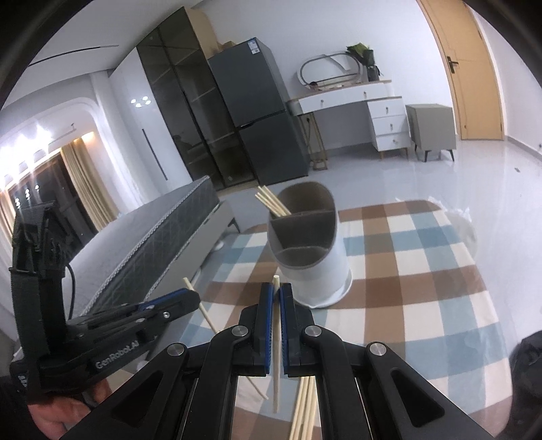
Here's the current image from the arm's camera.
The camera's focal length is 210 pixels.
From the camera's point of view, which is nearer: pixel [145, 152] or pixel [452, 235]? pixel [452, 235]
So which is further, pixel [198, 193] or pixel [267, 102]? pixel [267, 102]
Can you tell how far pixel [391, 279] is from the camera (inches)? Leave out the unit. 12.7
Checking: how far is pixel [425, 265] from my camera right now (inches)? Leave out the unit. 12.1
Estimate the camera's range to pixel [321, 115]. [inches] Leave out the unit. 76.9
